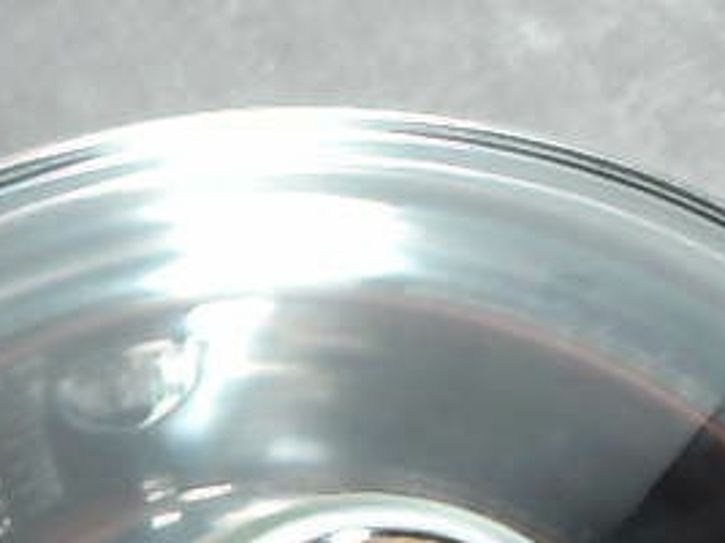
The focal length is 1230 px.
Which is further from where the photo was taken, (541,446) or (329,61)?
(329,61)

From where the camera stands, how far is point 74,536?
6.98 inches

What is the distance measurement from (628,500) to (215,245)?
71 millimetres

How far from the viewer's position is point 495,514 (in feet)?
0.588

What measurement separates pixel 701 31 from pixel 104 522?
0.334 meters

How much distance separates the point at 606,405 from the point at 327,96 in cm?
25.3

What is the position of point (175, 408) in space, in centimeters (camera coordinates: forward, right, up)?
(18.2, -2.8, -2.0)

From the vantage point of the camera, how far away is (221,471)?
0.182 m

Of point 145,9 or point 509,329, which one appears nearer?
point 509,329

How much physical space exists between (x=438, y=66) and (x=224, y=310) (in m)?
0.258

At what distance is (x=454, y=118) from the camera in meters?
0.413

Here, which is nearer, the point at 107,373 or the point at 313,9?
the point at 107,373

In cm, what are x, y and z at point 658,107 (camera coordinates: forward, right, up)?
(42.3, 10.0, 5.5)

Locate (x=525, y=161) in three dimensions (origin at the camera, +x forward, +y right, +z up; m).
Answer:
(0.187, 0.025, 0.016)

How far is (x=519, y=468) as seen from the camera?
179mm

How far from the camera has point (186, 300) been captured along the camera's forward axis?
183mm

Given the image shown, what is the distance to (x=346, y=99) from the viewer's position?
0.414 metres

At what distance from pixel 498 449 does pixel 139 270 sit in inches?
2.33

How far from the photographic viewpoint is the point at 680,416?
0.175 m

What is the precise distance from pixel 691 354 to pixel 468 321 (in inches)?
1.28

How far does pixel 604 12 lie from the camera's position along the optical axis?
448 millimetres
